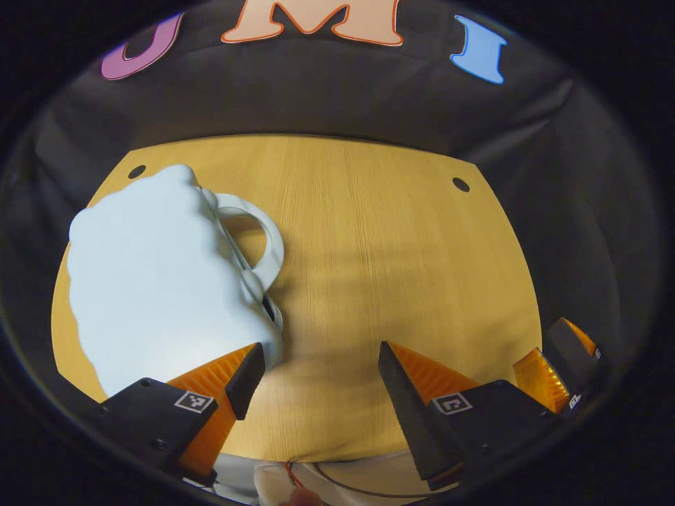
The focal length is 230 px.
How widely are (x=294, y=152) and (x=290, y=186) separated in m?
0.14

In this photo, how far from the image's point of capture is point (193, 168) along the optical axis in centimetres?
41.9

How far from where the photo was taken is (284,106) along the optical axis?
40.6 cm

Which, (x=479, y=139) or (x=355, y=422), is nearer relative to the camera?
(x=355, y=422)

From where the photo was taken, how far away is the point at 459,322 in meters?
0.35

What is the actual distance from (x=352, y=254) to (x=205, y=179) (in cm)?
36.5

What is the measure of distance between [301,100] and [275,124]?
0.347ft

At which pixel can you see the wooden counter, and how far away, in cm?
[381,267], 37.4 cm

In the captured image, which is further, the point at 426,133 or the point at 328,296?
the point at 426,133

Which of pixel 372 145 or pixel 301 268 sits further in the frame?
pixel 372 145

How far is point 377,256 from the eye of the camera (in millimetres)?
382

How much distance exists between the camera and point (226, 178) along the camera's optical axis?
1.358 ft

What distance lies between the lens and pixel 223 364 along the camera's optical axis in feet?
0.35

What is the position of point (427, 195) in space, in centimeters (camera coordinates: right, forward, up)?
(21.1, 47.9, 15.1)

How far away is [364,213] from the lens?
42.0 centimetres

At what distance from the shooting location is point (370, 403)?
0.27 metres

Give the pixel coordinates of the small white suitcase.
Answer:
[157, 282]

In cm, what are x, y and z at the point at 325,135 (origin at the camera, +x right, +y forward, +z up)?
(-2.5, 51.1, 34.8)

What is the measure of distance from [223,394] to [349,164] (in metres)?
0.52
